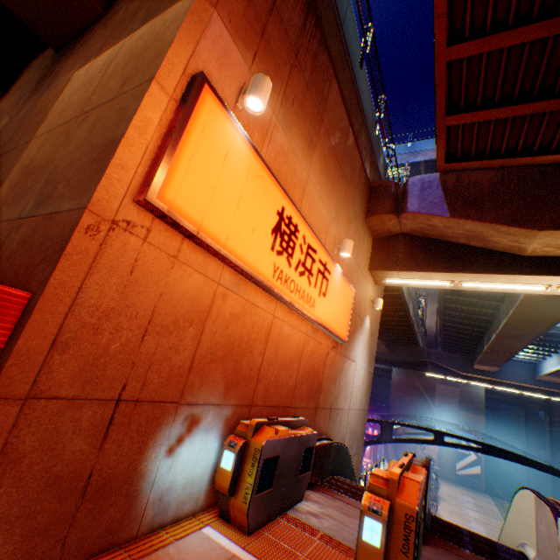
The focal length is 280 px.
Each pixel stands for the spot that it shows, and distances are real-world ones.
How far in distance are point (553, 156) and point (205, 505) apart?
36.3 feet

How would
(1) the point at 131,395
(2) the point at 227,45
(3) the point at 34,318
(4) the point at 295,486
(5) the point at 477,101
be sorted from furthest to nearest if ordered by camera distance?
1. (5) the point at 477,101
2. (4) the point at 295,486
3. (2) the point at 227,45
4. (1) the point at 131,395
5. (3) the point at 34,318

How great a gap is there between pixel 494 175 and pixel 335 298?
6185 mm

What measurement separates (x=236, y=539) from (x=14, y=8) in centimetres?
1040

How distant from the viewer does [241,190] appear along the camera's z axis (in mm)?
3703

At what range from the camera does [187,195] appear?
295cm

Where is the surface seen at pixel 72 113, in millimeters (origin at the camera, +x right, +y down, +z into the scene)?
(-2835, -2274, 3820)

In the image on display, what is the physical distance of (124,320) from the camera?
2.63 meters

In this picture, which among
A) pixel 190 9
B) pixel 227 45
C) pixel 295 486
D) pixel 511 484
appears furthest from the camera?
pixel 511 484

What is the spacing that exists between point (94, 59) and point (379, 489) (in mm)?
7138

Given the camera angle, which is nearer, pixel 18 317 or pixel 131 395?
pixel 18 317

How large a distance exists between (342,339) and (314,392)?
170cm

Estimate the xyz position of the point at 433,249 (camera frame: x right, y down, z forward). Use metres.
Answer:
(5.30, -1.04, 9.67)

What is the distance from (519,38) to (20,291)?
29.1 ft

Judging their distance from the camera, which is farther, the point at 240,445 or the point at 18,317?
the point at 240,445

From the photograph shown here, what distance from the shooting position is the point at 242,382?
4242mm

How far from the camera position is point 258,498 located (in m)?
3.53

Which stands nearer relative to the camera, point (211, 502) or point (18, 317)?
point (18, 317)

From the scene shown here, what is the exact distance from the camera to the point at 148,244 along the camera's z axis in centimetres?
280

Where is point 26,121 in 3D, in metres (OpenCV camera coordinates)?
(-4.72, -2.96, 5.21)

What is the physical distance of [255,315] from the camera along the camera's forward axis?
4430 mm

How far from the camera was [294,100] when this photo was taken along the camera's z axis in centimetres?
517

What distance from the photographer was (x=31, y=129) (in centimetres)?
470
